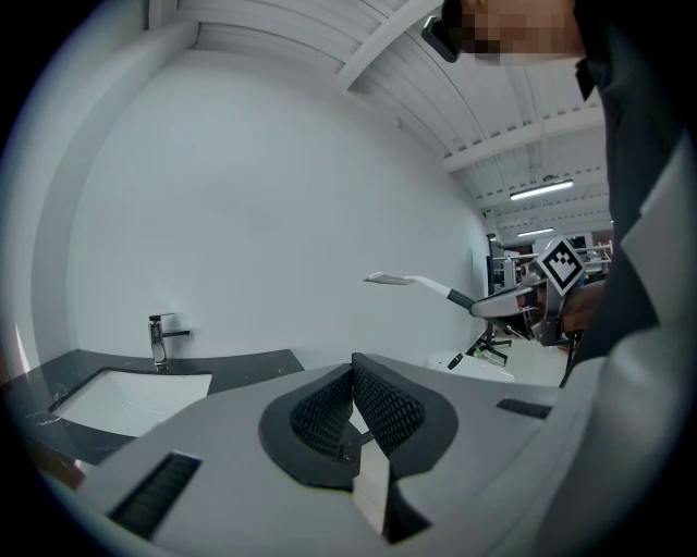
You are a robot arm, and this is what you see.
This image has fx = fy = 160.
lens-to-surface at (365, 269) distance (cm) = 89.5
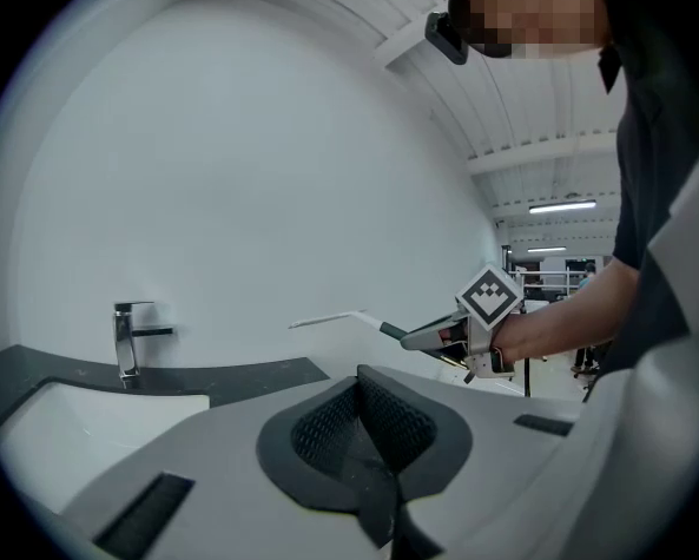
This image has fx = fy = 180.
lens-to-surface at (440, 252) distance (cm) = 114.7
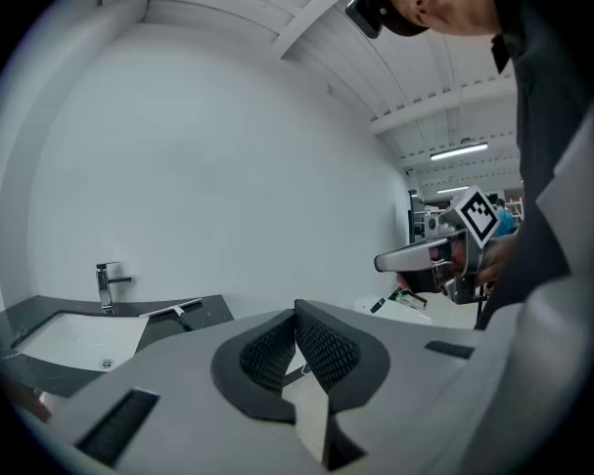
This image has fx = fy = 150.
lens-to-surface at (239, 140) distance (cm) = 66.6
